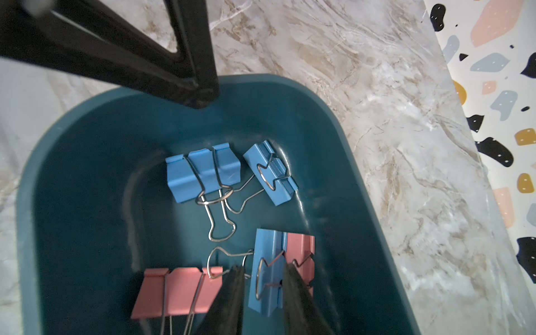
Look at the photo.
Operator: If this photo were flipped left-to-right, would the blue clip located at (268,169) appear to the left or right of the pink clip located at (183,278)?
Robot: left
Operator: Moving a pointer leftward across the image, is the pink clip located at (183,278) reached after the blue clip located at (268,169)?
Robot: yes
